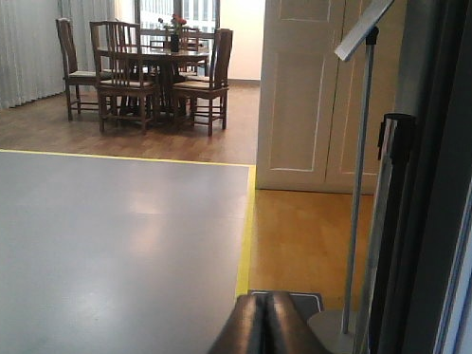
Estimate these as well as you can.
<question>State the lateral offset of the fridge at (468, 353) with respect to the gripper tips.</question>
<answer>Right by 0.216 m</answer>
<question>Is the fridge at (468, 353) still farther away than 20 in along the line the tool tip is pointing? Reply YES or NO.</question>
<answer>NO</answer>
